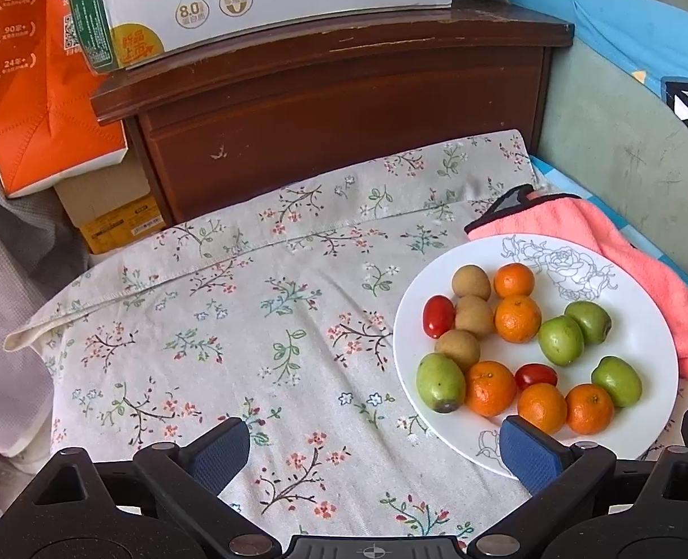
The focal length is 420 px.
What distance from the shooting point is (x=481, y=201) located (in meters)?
0.425

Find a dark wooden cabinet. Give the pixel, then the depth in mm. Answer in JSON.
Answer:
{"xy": [329, 98], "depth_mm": 373}

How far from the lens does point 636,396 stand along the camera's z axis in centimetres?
20.5

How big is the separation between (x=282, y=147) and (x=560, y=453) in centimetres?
36.6

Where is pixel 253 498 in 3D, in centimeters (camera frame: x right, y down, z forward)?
(-5.5, 12.7, 22.0)

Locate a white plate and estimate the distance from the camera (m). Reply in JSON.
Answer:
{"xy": [640, 292], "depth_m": 0.268}

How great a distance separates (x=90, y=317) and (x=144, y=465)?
1.070ft

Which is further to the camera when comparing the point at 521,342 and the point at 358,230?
the point at 358,230

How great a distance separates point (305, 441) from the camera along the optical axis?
0.245 meters

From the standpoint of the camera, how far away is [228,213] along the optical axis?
380mm

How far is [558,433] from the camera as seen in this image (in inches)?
8.42

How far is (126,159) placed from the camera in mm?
445

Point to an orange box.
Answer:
[35,81]

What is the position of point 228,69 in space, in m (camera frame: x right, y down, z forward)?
(-0.098, -0.175, 0.312)

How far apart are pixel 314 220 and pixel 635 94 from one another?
1.158ft

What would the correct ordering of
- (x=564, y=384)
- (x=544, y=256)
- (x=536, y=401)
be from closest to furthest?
(x=536, y=401), (x=564, y=384), (x=544, y=256)

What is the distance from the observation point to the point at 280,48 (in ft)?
1.031

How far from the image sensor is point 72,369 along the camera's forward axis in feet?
1.002

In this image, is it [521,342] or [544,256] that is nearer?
[521,342]

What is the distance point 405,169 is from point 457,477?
0.961ft
